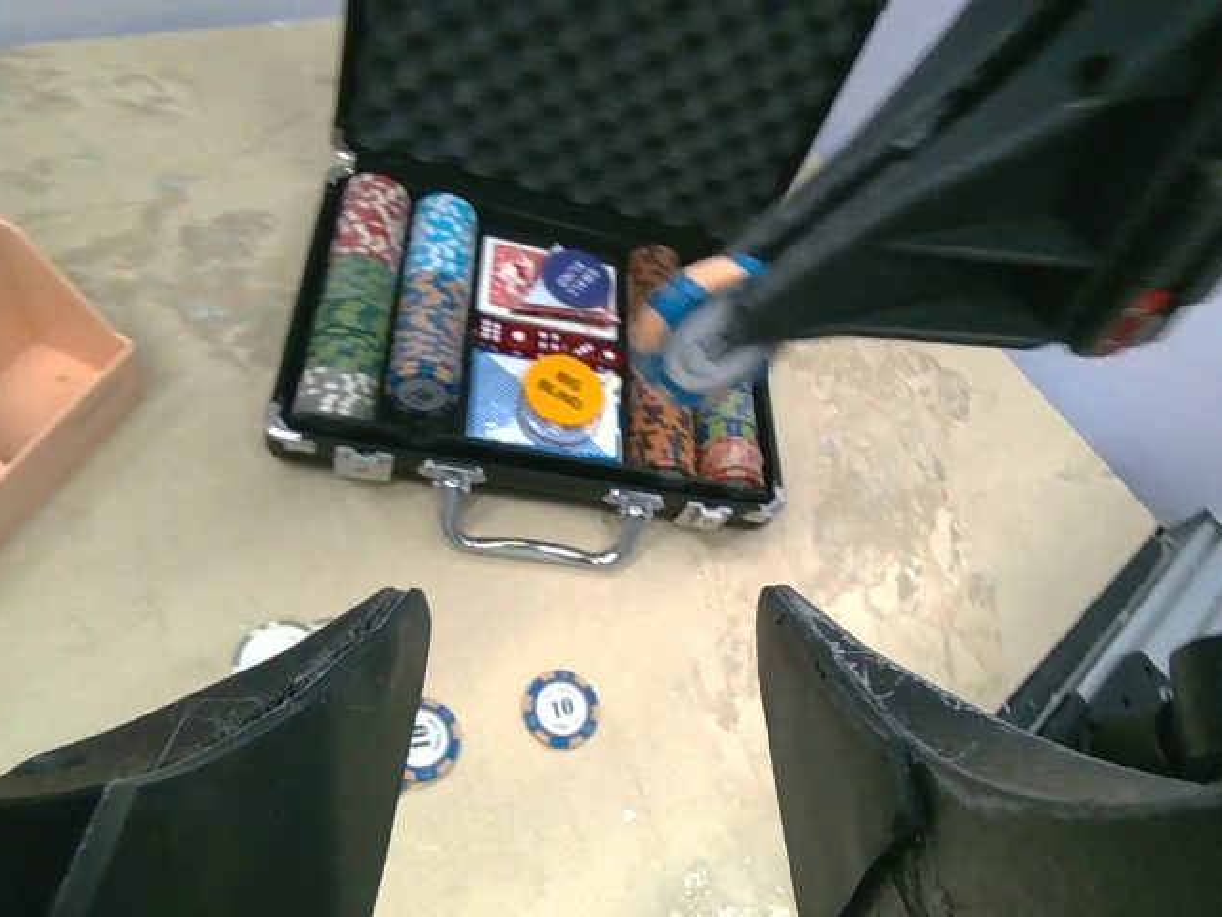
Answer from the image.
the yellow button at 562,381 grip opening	46mm.
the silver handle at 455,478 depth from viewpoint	434mm.
